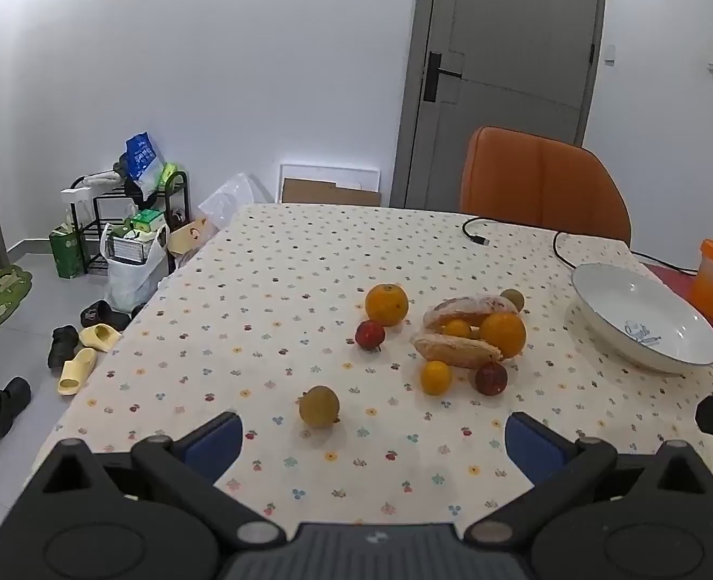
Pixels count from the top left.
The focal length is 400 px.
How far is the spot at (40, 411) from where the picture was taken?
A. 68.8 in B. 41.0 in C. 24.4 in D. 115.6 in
B. 41.0 in
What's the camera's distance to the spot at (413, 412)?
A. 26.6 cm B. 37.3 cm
A. 26.6 cm
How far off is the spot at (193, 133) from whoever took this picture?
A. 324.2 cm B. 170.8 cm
B. 170.8 cm
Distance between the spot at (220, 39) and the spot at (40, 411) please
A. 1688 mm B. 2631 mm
A. 1688 mm
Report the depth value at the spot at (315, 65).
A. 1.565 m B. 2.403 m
A. 1.565 m
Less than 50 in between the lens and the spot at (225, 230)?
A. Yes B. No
A. Yes
